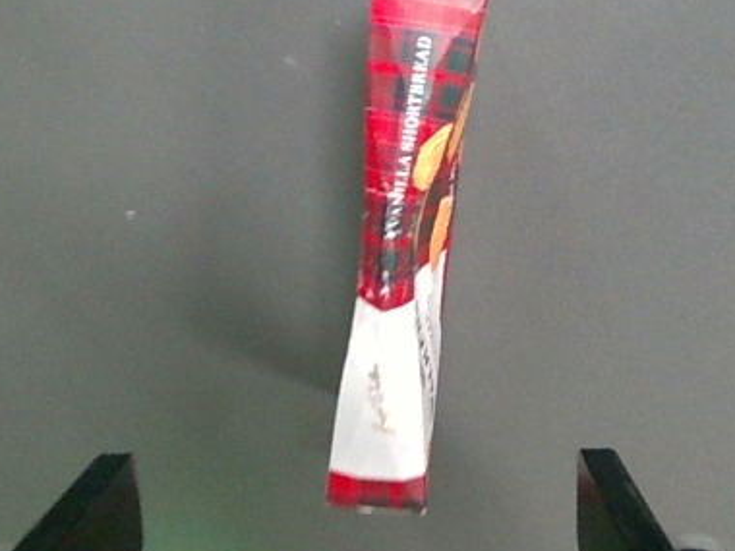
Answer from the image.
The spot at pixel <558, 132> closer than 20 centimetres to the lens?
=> nope
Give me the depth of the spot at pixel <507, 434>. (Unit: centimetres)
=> Around 41.1 centimetres.
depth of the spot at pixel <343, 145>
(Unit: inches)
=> I'd say 14.8 inches.
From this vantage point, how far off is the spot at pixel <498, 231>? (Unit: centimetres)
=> It's 38.2 centimetres away.
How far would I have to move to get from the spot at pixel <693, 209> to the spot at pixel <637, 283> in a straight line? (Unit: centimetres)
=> They're about 4.7 centimetres apart.
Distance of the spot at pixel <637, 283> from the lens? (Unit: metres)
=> Its depth is about 0.384 metres.
